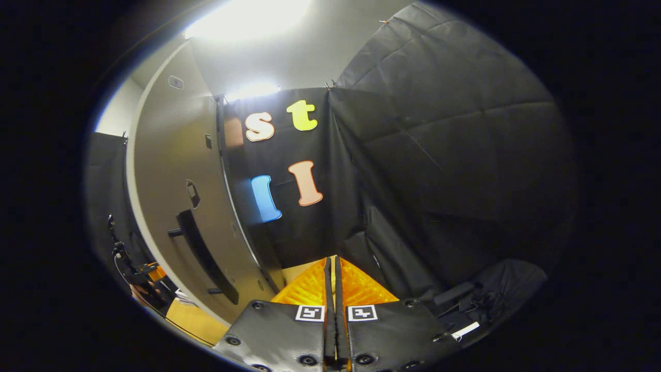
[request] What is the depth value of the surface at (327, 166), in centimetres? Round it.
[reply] 102
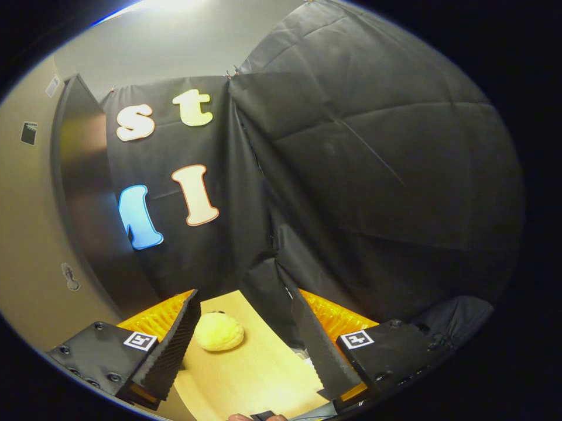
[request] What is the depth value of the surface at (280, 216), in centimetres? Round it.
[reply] 89
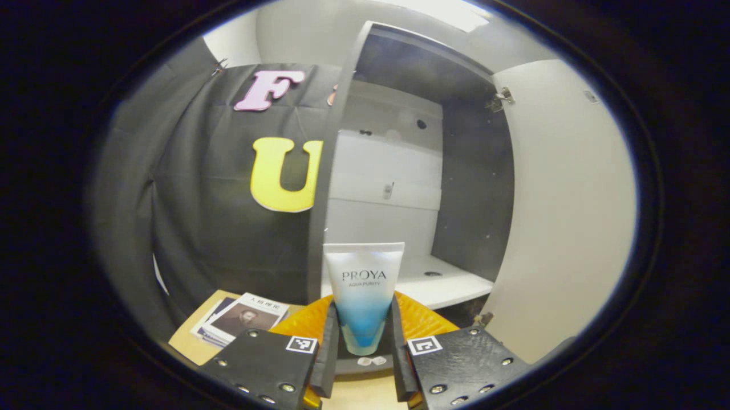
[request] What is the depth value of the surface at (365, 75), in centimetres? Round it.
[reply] 45
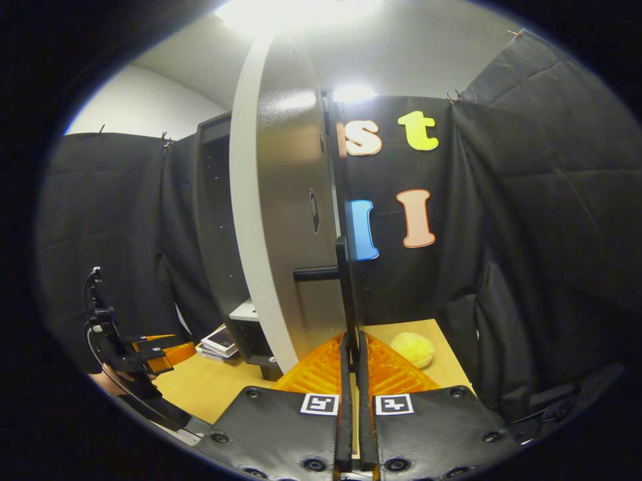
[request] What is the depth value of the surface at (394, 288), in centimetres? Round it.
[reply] 92
